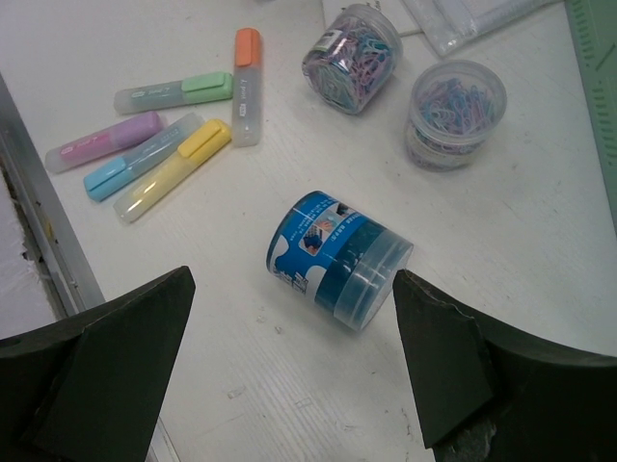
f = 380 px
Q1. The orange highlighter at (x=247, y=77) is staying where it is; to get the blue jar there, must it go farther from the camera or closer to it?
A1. farther

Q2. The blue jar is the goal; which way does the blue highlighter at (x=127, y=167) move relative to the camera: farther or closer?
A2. closer

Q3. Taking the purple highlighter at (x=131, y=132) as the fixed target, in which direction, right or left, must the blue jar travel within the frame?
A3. left

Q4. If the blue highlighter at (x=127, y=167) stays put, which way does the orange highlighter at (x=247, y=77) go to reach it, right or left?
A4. left

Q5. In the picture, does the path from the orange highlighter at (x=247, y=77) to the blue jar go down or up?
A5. down

